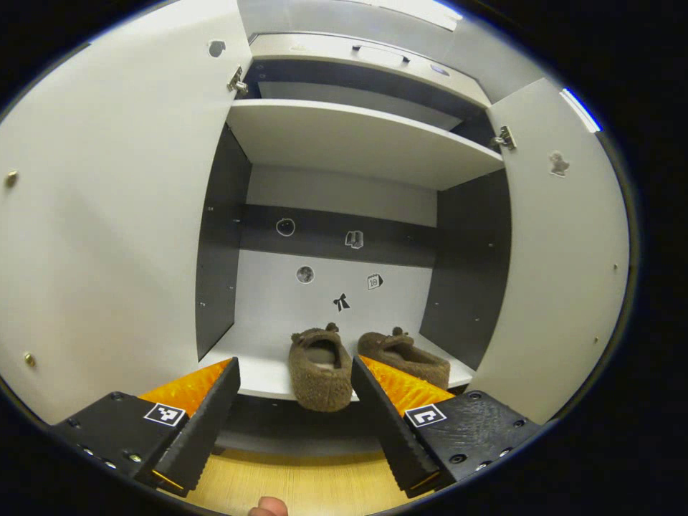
Query: How distant is the spot at x=182, y=249 from the spot at x=211, y=183? Report lengths in m. Reply in plain English.
Result: The distance separating the spot at x=211, y=183 and the spot at x=182, y=249 is roughly 0.137 m.
Query: How distant is the spot at x=423, y=373 from the spot at x=474, y=213? Report lengths in m. Reply in plain English.
Result: The distance separating the spot at x=474, y=213 and the spot at x=423, y=373 is roughly 0.372 m.
Query: How distant is the spot at x=329, y=176 from the spot at x=322, y=295? Report lengths in m. Reply in plain English.
Result: The distance separating the spot at x=322, y=295 and the spot at x=329, y=176 is roughly 0.334 m.
Query: Relative to the spot at x=423, y=373, how far back does the spot at x=329, y=176 sit? Report lengths in m. Reply in plain English.
Result: Along the depth axis, the spot at x=329, y=176 lies beyond the spot at x=423, y=373 by 0.297 m.
Query: What distance is the spot at x=322, y=295 from the camera at? Report lengths in m. Reply in plain English.
Result: The spot at x=322, y=295 is at a depth of 0.554 m.
